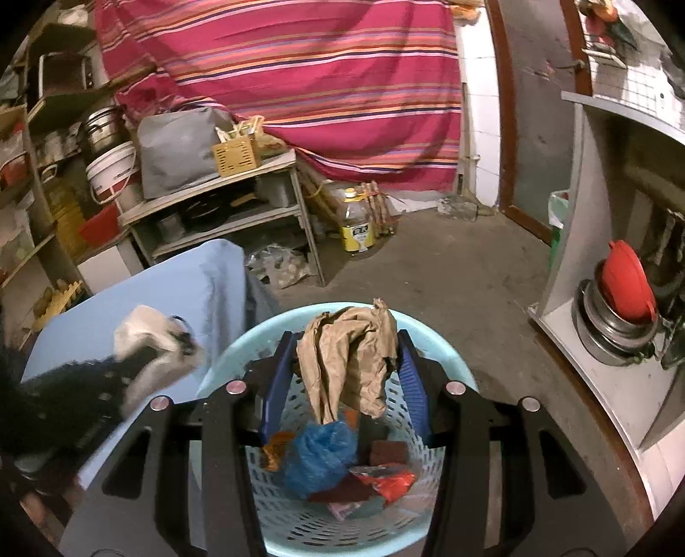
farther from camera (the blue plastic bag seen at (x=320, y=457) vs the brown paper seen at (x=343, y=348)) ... blue plastic bag
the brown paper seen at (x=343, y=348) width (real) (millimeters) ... 42
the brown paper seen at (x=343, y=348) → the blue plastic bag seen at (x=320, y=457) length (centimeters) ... 21.4
